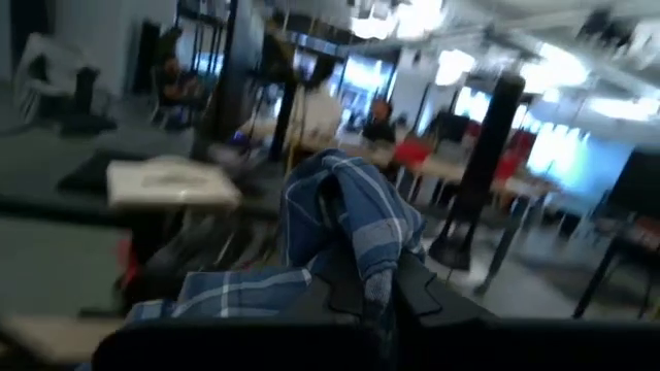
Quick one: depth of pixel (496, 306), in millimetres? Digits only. 2280
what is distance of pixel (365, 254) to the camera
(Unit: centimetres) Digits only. 8.3
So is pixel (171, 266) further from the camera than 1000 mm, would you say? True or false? false
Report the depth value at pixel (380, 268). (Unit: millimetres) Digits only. 81
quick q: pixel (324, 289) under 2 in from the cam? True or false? false
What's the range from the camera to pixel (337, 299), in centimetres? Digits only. 6.3
